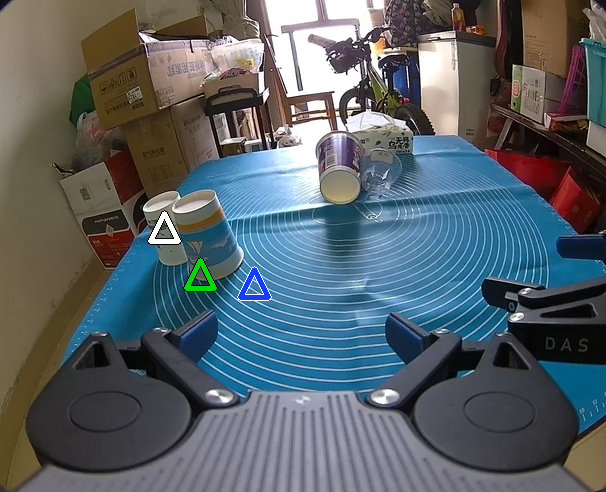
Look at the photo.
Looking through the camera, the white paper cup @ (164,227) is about 295 millimeters away.
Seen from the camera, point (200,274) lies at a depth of 288 millimeters.
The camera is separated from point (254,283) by 279 millimeters.
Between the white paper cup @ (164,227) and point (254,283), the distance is 126 millimeters.
